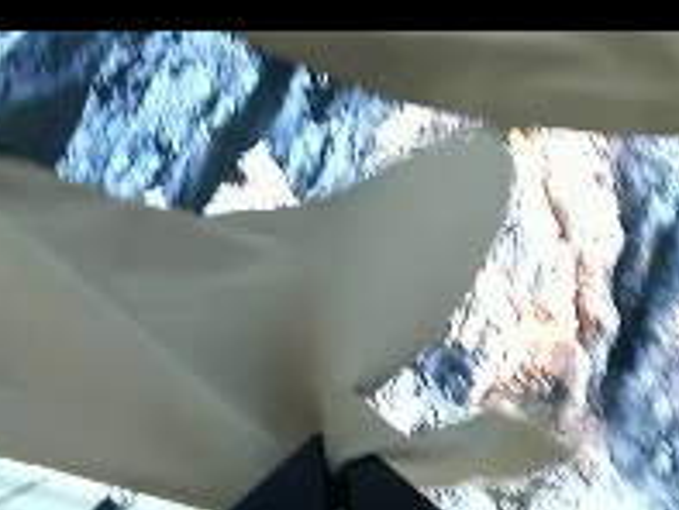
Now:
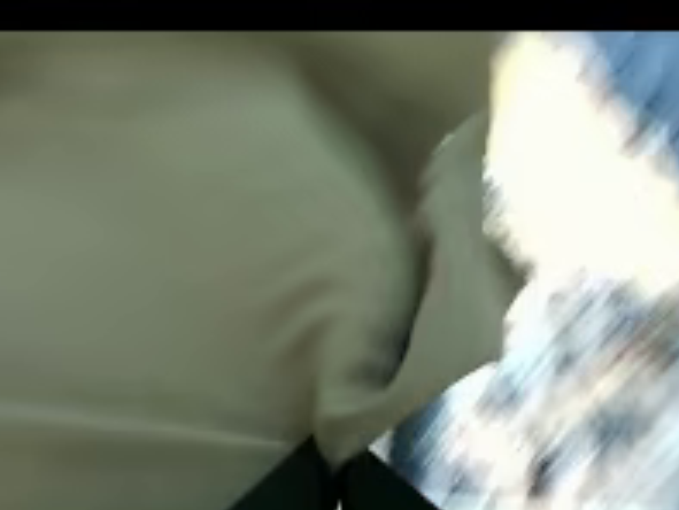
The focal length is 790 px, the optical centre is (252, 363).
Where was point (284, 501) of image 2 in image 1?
on the gripper
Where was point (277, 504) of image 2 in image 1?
on the gripper
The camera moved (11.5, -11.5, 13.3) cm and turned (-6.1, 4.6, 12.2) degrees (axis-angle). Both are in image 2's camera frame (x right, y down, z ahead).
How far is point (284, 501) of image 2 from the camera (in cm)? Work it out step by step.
In image 1: it moves with the camera, so can't triangulate
Depth ≈ 12.9 cm
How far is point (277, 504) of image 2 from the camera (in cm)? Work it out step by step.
In image 1: it moves with the camera, so can't triangulate
Depth ≈ 12.8 cm
